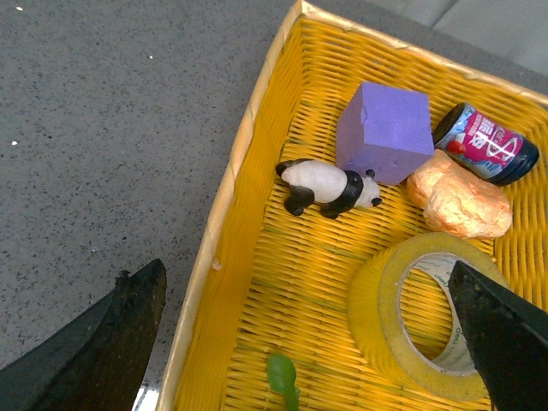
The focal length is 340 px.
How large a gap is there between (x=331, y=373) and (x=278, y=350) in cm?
4.4

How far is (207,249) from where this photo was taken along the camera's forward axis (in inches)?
7.64

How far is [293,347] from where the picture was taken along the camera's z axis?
0.815 ft

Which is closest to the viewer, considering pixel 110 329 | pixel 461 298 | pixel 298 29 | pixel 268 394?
pixel 110 329

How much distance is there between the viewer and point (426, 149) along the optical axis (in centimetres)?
25.8

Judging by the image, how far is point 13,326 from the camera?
0.222 m

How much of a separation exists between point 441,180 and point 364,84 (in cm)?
9.9

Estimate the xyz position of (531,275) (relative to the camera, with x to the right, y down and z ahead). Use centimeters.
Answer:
(22.0, 5.5, 28.8)

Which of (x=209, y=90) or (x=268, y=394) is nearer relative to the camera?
(x=268, y=394)

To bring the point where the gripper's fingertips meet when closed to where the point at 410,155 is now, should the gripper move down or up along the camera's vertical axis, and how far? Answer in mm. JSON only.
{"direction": "up", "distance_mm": 61}

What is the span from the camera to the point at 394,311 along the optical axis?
22.4 cm

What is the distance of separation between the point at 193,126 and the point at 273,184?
0.088m

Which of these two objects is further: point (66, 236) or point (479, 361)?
point (66, 236)

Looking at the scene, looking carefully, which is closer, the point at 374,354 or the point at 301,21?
the point at 374,354

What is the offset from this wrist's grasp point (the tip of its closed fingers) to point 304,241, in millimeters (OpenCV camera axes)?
(15, 6, 177)

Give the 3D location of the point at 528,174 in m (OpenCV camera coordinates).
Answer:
(0.244, -0.035, 0.323)

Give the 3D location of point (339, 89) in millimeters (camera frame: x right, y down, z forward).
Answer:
(66, -121, 339)

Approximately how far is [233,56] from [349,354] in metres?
0.290

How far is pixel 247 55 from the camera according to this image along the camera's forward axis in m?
0.341

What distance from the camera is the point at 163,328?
0.798ft

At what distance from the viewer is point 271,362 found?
9.14 inches

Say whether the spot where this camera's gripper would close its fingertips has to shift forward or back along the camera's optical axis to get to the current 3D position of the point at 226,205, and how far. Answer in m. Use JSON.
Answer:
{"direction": "forward", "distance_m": 0.105}

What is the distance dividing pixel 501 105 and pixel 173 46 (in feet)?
1.054

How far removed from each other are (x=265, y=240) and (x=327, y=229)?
2.19 inches

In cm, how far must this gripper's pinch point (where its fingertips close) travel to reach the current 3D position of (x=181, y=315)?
10.4

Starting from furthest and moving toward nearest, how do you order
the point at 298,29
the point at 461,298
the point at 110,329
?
the point at 298,29 → the point at 461,298 → the point at 110,329

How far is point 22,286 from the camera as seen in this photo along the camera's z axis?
0.231 metres
